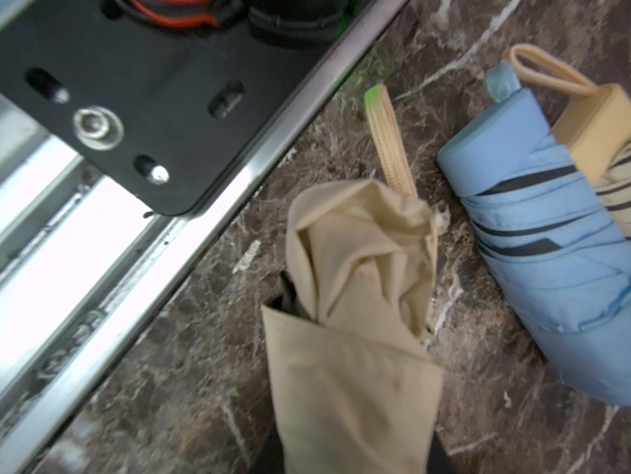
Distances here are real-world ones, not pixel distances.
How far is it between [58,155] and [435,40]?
0.556 ft

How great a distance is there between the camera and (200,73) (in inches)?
3.86

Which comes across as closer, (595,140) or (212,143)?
(212,143)

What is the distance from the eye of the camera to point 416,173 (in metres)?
0.133

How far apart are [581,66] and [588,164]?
0.079 meters

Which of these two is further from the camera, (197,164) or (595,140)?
(595,140)

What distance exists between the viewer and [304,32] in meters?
0.100

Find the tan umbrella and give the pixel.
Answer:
(351, 328)

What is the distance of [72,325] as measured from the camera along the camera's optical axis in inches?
4.03

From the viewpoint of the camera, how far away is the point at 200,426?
11.2cm

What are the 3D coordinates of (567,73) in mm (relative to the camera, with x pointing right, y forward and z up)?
(142, 139, 86)

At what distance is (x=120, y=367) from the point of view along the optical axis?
105mm

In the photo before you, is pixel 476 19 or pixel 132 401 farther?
pixel 476 19

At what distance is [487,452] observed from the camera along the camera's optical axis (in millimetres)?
59

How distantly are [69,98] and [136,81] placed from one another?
2.0cm

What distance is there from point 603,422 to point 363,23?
29.2 centimetres

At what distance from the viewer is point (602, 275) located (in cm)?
11.4

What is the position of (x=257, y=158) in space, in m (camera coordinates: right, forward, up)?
(-0.024, 0.113, 0.030)
